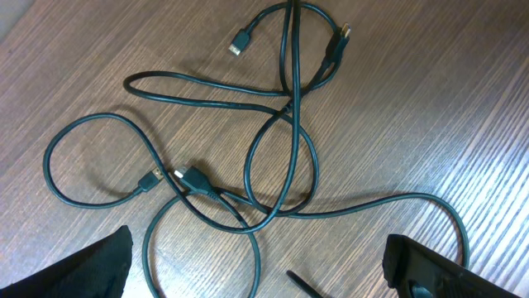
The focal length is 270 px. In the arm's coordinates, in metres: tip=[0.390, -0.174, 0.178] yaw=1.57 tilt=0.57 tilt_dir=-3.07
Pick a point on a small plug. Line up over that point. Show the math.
Small plug: pixel (241, 40)
Where the gripper would land: (269, 208)
Offset right in the picture ≈ -0.032 m
Offset up in the picture ≈ 0.181 m
Picture right, in the arm's axes = (cos(yaw), sin(yaw)) = (cos(1.57), sin(1.57)) = (0.001, 1.000)
Picture up, in the arm's axes = (-sin(yaw), cos(yaw)) = (-1.000, 0.001)
Move = offset right × picture right + offset up × picture up = -0.032 × (0.001, 1.000) + 0.181 × (-1.000, 0.001) = (-0.181, -0.032) m
Goal = tip + move = (0.390, -0.174) + (-0.181, -0.032) = (0.209, -0.206) m
Distance to move = √((-0.181)² + (-0.032)²) = 0.184 m
Lined up before moving (within 0.02 m)? 0.184 ≥ 0.02, so no
